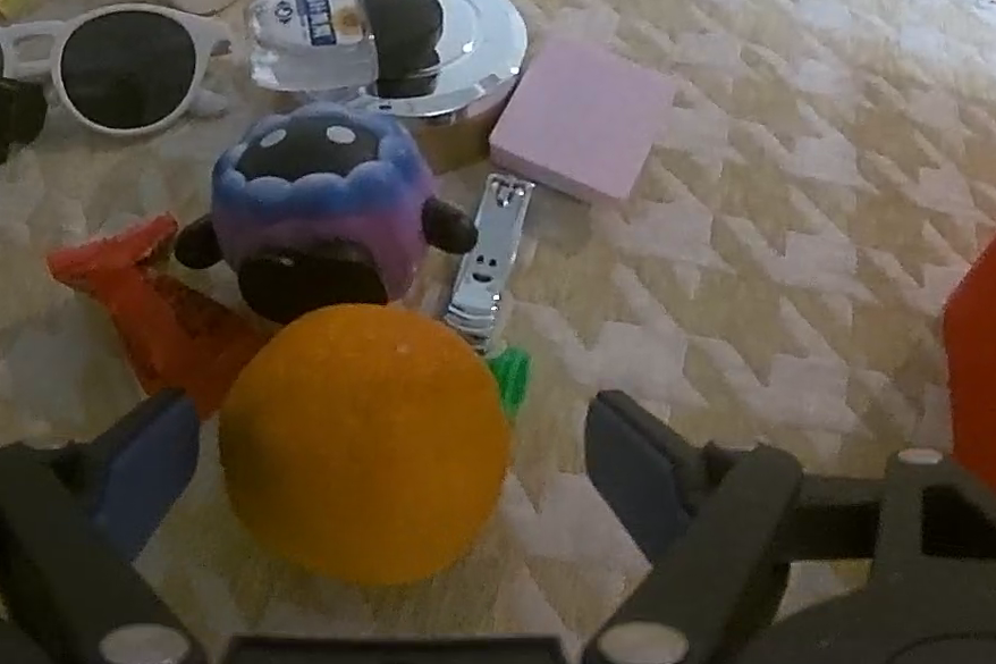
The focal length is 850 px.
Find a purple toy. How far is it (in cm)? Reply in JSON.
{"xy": [323, 213], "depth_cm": 17.1}
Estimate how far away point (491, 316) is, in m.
0.201
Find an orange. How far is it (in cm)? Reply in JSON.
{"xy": [361, 434], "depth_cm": 13.9}
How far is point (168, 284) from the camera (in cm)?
18.8
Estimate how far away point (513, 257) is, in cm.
21.2
